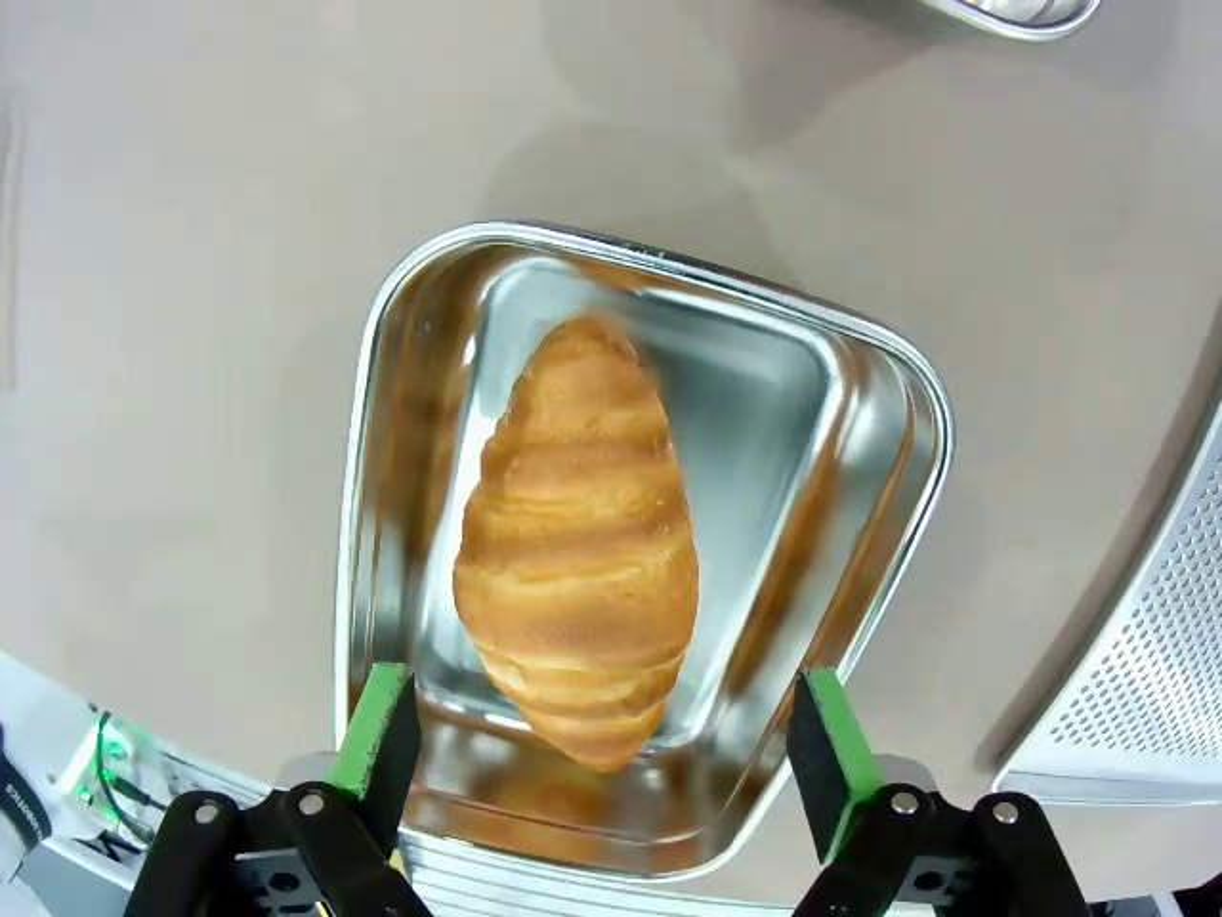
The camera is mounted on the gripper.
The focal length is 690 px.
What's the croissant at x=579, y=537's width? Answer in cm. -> 6.3 cm
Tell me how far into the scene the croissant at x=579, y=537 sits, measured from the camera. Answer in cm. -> 16.9 cm
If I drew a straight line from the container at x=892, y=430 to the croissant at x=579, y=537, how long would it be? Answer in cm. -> 8.1 cm
